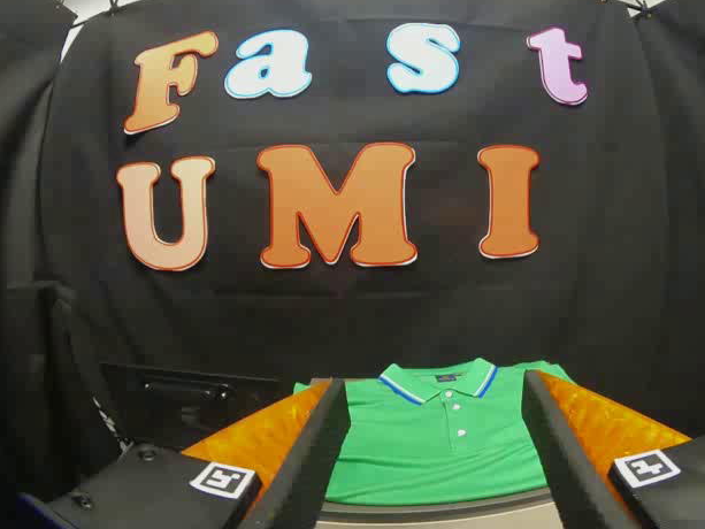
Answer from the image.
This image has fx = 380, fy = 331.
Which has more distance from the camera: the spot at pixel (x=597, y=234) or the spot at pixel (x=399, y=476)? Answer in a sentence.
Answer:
That would be the spot at pixel (x=597, y=234).
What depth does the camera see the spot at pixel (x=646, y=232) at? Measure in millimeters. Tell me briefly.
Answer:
Depth: 843 mm.
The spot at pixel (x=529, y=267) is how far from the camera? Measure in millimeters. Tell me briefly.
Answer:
About 895 mm from the camera.
